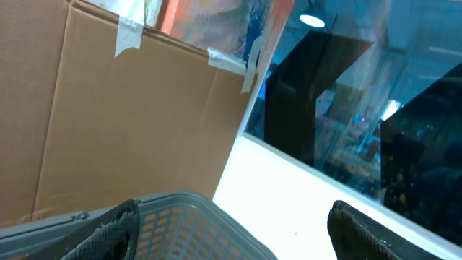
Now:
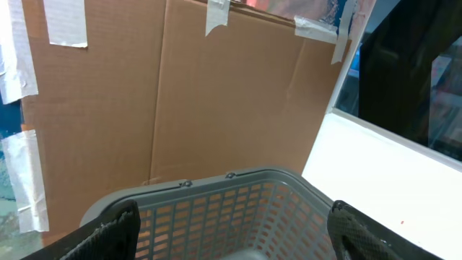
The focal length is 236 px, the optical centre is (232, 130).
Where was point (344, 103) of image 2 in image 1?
[253, 128]
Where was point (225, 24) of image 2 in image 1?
[137, 47]
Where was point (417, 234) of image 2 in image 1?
[307, 242]
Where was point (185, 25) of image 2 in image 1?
[91, 43]
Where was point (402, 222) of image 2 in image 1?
[296, 234]
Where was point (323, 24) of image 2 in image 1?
[234, 57]
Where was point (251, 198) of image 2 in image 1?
[159, 225]
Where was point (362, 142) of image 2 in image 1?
[266, 164]
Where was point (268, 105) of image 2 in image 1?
[181, 129]
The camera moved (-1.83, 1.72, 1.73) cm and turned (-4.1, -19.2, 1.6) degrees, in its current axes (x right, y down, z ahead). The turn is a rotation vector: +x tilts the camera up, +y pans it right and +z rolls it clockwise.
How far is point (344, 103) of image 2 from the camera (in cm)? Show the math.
Match in image 1: (253, 128)
Lens distortion: small
With the camera's turn undone = (253, 128) rotated by (4.1, 19.2, -1.6) degrees = (338, 108)
Shift in x = 338 − 344 = -6 px, too small to triangulate
Estimated depth ≈ 80.4 cm
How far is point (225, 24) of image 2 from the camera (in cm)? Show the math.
Match in image 1: (137, 47)
Lens distortion: small
With the camera's turn undone = (137, 47) rotated by (4.1, 19.2, -1.6) degrees = (217, 36)
Shift in y = 36 − 24 = 12 px
Pixels from centre = 36 − 130 = -94 px
Depth = (focal length × move down − pixels from centre × move ahead) / shift = (236 × 1.72 − (-94) × 1.73) / 12 = (405.92 − (-162.62)) / 12 = 568.54 / 12 = 47.4 cm
